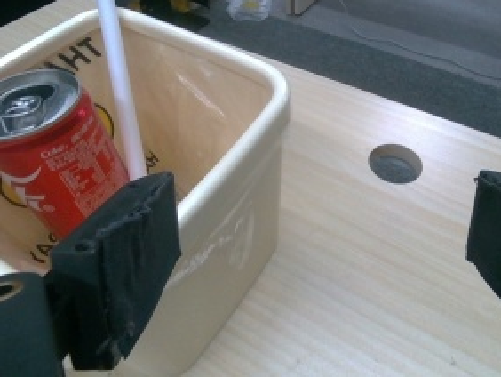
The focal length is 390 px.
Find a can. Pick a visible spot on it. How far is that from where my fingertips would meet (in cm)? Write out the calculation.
Where the fingertips would meet: pixel (317, 186), depth ≈ 11.2 cm
Can: pixel (45, 159), depth ≈ 18.3 cm
Forward = object depth - fingertip depth = 18.3 - 11.2 = 7.1 cm
Right of the fingertips ≈ -12.4 cm
Down from the fingertips ≈ -0.9 cm
Total distance = √(forward² + right² + down²) = √(7.1² + (-12.4)² + (-0.9)²) = 14.3 cm
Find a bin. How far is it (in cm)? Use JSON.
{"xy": [233, 208], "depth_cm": 18.5}
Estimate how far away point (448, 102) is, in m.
1.40
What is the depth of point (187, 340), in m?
0.22
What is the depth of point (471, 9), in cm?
182.8
